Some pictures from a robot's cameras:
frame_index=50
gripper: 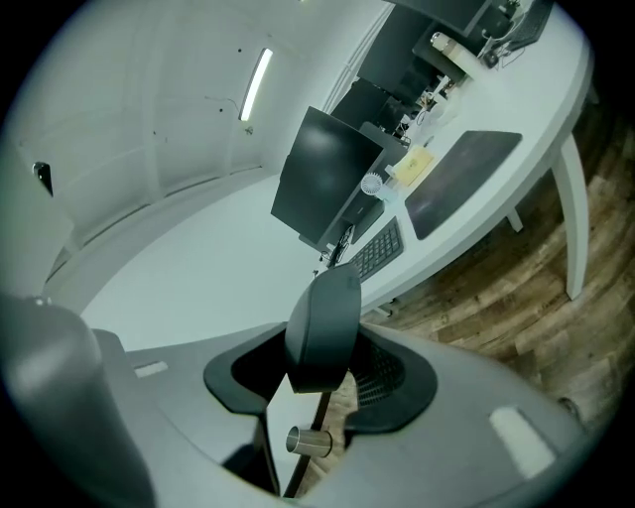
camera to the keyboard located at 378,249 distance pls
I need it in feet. around 1.2 ft
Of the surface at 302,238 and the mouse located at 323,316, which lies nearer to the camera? the mouse located at 323,316
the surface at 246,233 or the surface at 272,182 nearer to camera the surface at 246,233
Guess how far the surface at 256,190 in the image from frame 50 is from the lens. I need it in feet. around 9.0 ft
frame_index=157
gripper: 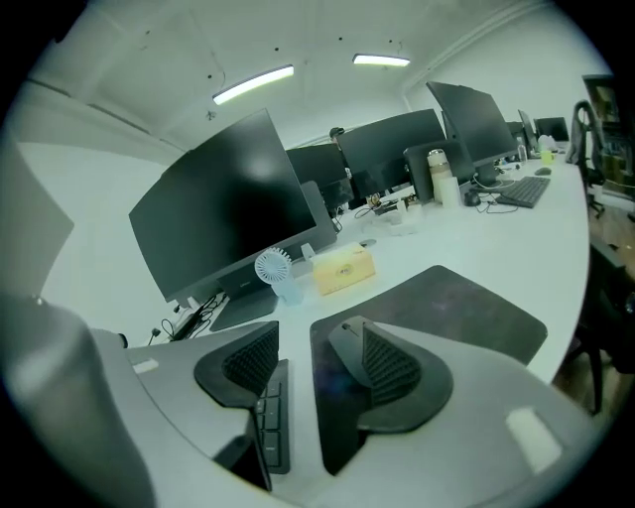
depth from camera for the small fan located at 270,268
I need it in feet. around 0.9 ft
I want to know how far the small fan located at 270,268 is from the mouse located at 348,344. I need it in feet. around 0.6 ft
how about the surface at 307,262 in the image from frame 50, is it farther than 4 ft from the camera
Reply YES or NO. YES
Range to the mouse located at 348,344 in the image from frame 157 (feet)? around 0.5 ft
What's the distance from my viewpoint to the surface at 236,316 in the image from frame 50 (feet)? around 4.2 ft
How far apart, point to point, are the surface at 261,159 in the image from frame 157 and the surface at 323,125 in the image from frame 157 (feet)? around 10.9 ft
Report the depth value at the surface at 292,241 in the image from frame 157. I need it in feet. around 1.1 ft
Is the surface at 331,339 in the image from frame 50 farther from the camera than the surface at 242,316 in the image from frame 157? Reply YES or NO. NO
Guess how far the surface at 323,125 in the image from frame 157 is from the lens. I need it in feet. around 8.4 ft
